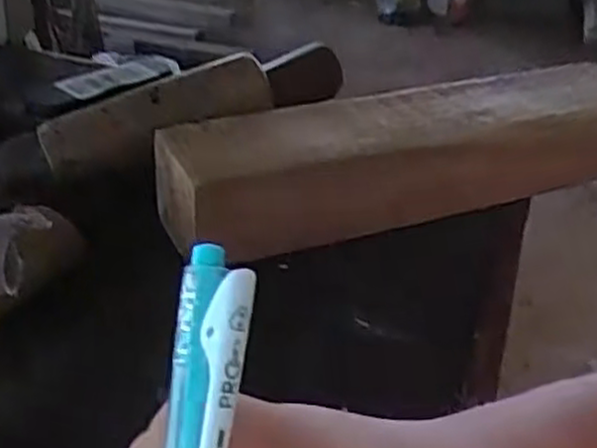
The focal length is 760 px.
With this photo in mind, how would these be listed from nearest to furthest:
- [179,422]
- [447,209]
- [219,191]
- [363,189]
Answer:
[179,422], [219,191], [363,189], [447,209]

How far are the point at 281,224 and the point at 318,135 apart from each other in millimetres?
41

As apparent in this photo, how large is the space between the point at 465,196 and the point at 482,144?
28 millimetres

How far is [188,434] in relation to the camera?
131mm

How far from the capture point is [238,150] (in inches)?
11.87

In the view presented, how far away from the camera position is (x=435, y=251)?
0.37m

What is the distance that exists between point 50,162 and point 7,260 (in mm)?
97

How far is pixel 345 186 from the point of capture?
315 mm

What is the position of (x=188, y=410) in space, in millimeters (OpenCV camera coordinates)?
(-19, 32, 132)

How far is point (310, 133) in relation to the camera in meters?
0.32

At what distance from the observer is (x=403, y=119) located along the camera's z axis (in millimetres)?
337

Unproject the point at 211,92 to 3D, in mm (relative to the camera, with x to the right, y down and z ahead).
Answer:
(-37, -55, 323)

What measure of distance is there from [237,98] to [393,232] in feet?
0.30

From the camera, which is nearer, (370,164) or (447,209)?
(370,164)

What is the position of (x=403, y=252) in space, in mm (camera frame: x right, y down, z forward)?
(49, 13, 355)

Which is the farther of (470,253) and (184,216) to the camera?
(470,253)

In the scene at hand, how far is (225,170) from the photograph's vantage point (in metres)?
0.29

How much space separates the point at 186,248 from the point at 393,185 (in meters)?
0.09

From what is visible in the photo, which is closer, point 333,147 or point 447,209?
point 333,147

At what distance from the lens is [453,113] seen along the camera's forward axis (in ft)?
1.14

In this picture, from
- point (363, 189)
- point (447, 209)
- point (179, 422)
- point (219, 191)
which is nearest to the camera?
point (179, 422)

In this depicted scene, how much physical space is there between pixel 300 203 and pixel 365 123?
4.8cm

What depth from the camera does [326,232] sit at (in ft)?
1.08
